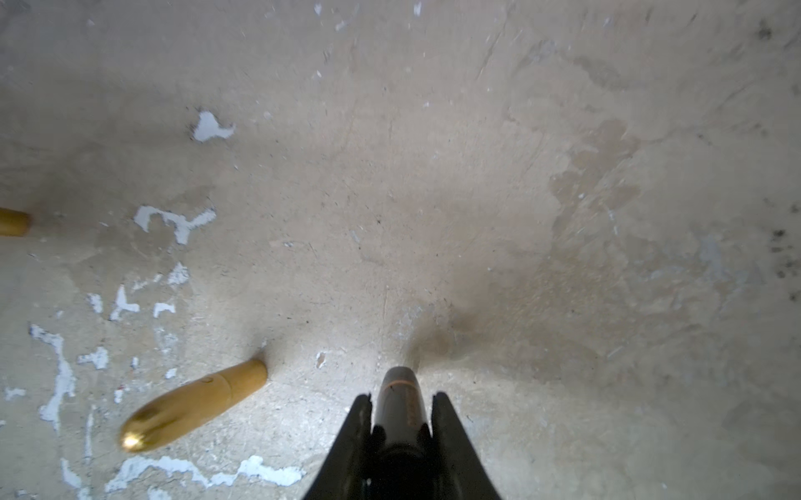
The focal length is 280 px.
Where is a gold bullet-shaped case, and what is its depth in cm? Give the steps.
Position in the image: (190, 405)
Edge pixels: (182, 386), (203, 424)
Size in pixels = √((203 - 182)² + (424 - 386)²) = 43 px
Real size ≈ 1.8 cm
Distance from the camera = focal length · real size / size in pixels = 280 · 1.8 / 43 = 11.7 cm
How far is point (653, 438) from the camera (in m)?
0.15
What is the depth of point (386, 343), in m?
0.17
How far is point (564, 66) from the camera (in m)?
0.18
